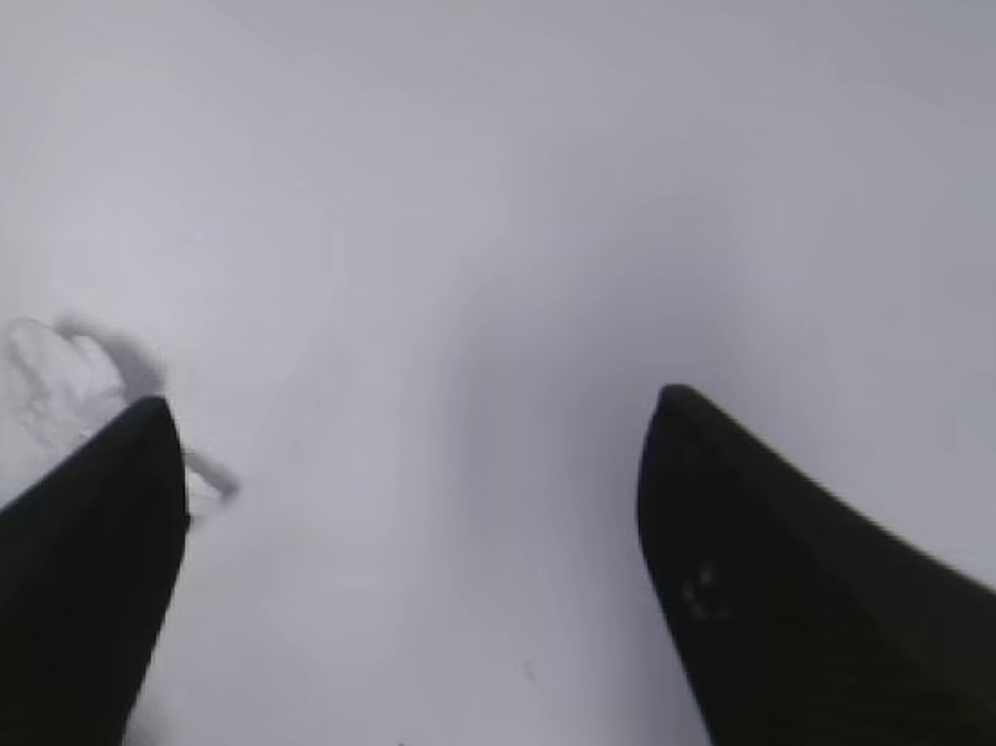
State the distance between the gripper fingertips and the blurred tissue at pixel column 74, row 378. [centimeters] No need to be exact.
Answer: 25 cm away.
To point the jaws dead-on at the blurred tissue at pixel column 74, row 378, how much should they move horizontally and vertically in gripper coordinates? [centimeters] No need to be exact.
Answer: Shift 13 cm left and 10 cm down.
